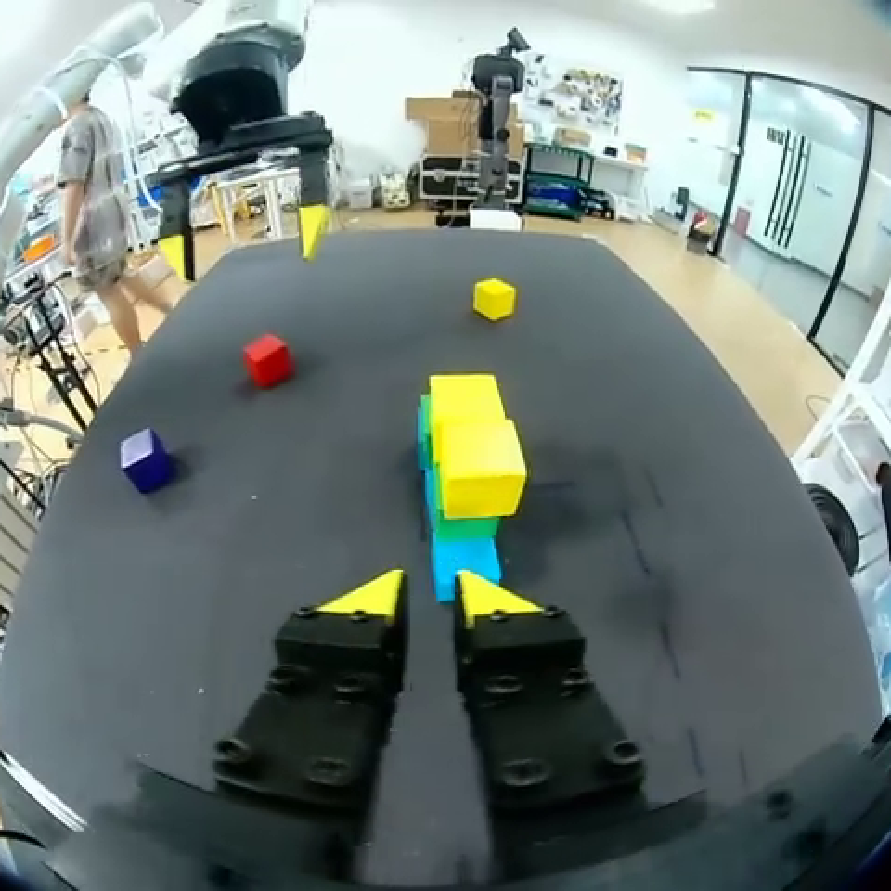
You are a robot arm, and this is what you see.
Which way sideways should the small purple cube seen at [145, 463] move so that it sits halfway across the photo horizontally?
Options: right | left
right

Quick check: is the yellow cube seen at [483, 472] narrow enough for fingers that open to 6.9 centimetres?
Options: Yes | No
Yes

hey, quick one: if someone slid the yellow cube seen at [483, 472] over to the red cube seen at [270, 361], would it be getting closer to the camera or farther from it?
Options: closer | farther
farther

